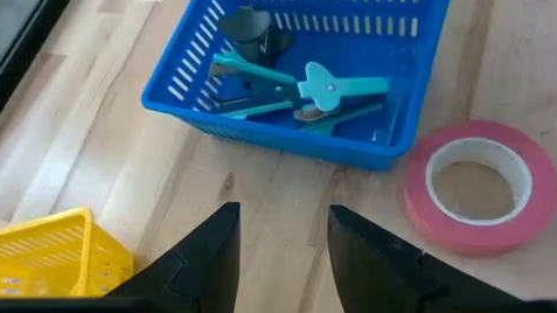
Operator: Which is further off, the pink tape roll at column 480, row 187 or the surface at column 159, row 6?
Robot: The surface at column 159, row 6 is further away.
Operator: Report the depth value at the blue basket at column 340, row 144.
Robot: About 17.7 cm.
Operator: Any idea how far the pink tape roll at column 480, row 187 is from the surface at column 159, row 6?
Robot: The distance is about 30.7 cm.
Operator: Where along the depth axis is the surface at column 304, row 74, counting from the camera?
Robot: Roughly 26.3 cm from the viewpoint.
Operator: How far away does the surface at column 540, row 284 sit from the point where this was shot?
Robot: The depth is 18.0 cm.
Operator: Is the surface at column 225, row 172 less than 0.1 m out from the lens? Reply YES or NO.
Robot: NO
